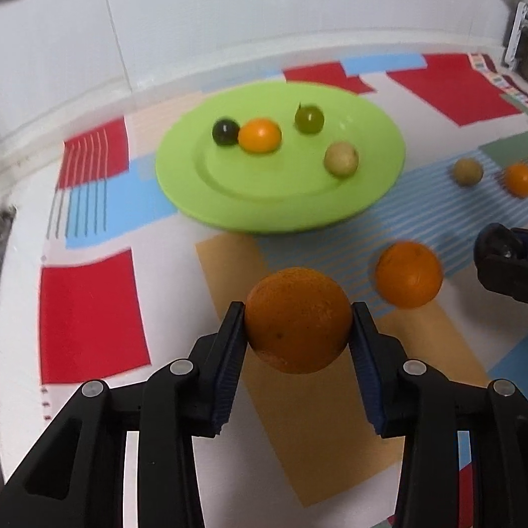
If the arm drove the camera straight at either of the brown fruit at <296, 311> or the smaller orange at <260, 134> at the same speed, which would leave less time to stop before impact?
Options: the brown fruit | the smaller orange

the brown fruit

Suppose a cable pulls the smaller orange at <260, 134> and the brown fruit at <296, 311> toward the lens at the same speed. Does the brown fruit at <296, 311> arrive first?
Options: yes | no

yes

